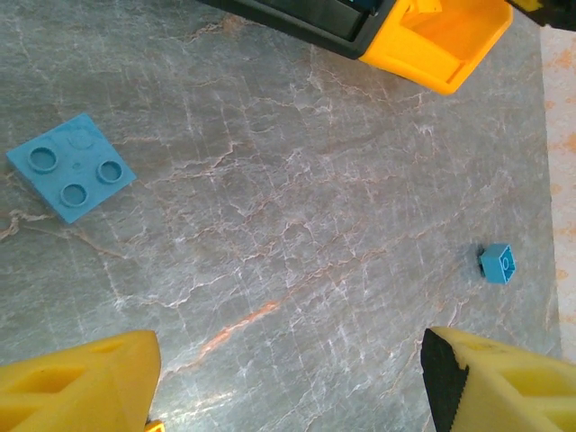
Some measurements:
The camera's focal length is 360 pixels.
The point at column 167, row 119 appears at a camera distance of 0.18 m.
The picture puts the point at column 81, row 378 at a depth of 0.07 m.
A straight line from the flat blue brick near column 72, row 166 to the small blue brick near column 497, row 263 would be 0.38 m long.
The camera is separated from the point at column 57, row 246 by 0.15 m.
Depth comparison of the point at column 432, row 295 and the flat blue brick near column 72, row 166: the farther is the point at column 432, row 295.
